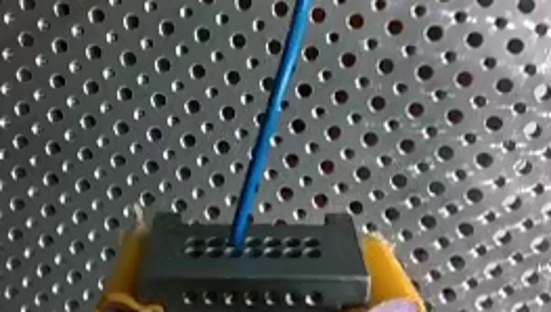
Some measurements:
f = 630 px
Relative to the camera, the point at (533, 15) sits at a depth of 32.2 centimetres.
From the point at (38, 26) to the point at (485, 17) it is 24.0 centimetres.
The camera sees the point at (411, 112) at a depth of 34.6 centimetres.
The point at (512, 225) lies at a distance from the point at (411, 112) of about 8.2 centimetres.
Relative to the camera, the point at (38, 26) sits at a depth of 35.0 centimetres.
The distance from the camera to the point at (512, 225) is 34.9 centimetres.
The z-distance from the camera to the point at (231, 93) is 34.8 centimetres.
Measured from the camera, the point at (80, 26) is 34.8 centimetres away.
